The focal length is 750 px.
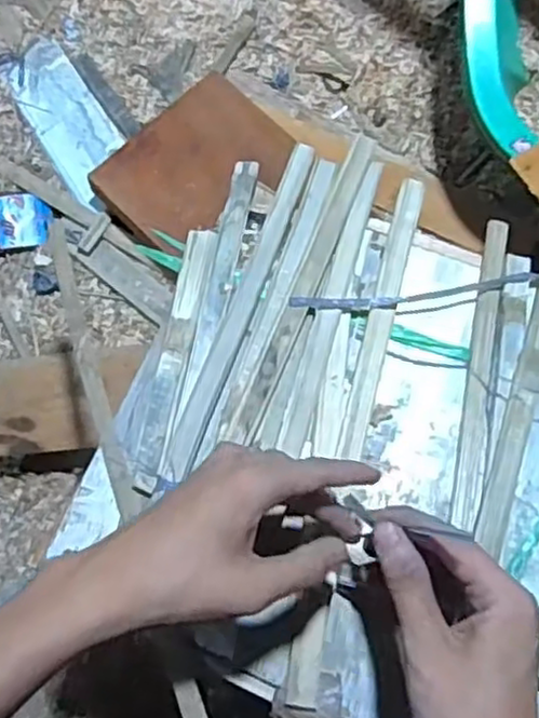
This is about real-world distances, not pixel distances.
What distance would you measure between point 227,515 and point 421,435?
186 mm

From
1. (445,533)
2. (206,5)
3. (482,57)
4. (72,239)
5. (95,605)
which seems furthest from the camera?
(206,5)

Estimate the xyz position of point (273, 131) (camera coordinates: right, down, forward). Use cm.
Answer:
(0.4, -26.3, 84.5)

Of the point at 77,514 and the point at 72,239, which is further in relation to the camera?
the point at 72,239

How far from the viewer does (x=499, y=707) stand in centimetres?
35.3

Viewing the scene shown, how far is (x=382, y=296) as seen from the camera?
21.28 inches

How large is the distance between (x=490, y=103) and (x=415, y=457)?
15.32 inches

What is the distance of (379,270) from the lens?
1.814ft

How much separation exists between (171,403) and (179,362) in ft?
0.097

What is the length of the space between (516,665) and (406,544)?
7.2 cm

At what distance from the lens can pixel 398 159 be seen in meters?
0.874

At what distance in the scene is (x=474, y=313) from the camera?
21.36 inches

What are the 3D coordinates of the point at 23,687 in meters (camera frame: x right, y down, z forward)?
(-0.107, 0.141, 0.327)

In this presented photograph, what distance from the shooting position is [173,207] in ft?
2.665

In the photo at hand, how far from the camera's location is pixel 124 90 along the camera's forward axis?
3.009 ft

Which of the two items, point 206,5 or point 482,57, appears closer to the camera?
point 482,57

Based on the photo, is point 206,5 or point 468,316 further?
point 206,5

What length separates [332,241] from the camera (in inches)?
21.32

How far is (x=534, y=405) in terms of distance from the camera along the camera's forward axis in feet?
1.672

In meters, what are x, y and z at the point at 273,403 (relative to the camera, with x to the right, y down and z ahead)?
(0.002, 0.028, 0.504)

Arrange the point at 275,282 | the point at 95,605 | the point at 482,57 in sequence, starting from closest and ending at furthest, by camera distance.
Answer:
the point at 95,605 → the point at 275,282 → the point at 482,57

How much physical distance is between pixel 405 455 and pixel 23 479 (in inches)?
17.73

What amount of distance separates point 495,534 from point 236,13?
2.423 feet
